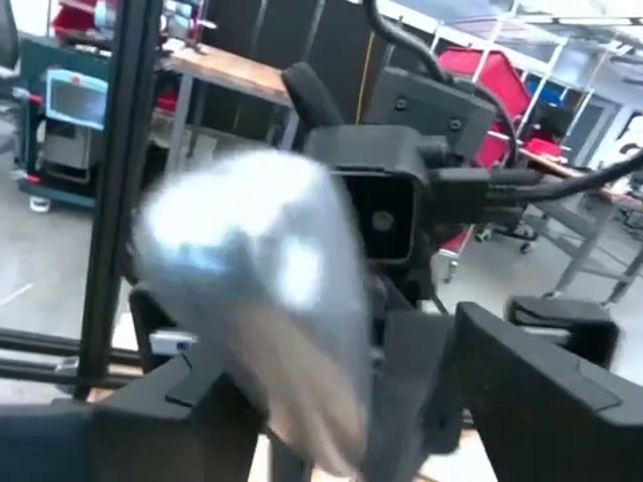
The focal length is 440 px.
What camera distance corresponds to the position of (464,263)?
361.4cm

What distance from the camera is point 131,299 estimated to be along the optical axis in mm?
174

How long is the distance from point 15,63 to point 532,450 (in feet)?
9.52

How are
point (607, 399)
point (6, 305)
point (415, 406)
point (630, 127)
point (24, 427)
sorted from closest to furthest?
point (24, 427)
point (607, 399)
point (415, 406)
point (6, 305)
point (630, 127)

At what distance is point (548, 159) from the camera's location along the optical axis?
3808mm

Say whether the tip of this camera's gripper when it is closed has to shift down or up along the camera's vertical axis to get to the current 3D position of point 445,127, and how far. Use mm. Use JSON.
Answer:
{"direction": "up", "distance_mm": 75}

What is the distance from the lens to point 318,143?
0.558 feet

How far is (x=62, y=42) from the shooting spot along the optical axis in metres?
1.99

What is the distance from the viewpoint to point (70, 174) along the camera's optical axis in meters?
2.38

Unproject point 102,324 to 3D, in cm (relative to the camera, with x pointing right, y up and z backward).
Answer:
(-30.1, -11.5, -59.4)

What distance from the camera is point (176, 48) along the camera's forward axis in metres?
2.37

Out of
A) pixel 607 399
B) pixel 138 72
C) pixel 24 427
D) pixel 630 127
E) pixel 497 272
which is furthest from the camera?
pixel 497 272

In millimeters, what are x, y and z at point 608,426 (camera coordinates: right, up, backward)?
(37, -24, -56)

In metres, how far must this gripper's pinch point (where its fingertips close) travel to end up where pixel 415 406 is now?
0.05

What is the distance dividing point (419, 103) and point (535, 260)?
449.2 centimetres

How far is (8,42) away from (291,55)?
250.5cm

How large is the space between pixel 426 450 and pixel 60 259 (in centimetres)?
223.2

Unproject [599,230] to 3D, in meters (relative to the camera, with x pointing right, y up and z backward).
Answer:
(2.055, 0.074, -3.180)

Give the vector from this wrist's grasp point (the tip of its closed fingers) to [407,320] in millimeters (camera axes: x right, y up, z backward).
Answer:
(19, -8, -40)

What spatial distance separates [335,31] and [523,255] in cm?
284.9

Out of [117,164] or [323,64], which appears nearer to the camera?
[117,164]

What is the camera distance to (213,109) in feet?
12.16

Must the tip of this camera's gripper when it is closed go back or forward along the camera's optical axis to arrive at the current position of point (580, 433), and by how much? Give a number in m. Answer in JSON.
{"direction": "back", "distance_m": 0.048}

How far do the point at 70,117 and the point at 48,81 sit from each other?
0.17 m

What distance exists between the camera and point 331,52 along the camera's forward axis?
4.28 meters

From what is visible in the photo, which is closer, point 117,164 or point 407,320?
point 407,320
